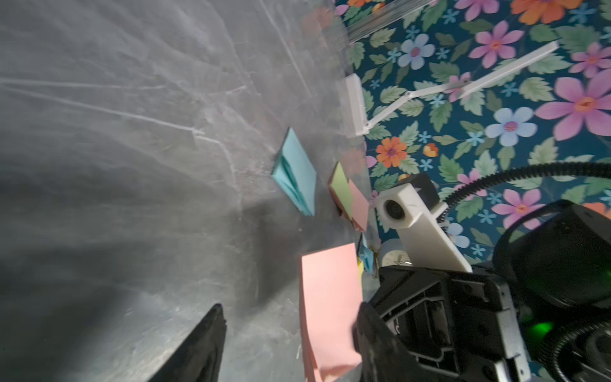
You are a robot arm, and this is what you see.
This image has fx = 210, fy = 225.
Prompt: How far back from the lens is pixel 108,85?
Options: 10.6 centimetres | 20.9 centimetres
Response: 10.6 centimetres

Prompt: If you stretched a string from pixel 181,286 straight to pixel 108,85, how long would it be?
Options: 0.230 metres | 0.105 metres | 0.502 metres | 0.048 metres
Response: 0.105 metres

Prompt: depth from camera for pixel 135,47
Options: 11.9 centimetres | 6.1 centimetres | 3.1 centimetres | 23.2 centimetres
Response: 11.9 centimetres

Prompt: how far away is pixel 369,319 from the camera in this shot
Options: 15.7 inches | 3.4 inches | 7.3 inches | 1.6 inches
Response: 3.4 inches

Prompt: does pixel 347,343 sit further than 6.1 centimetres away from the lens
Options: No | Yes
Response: Yes

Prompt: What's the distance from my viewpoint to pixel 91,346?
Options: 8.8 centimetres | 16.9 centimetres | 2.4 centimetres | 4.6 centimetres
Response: 8.8 centimetres

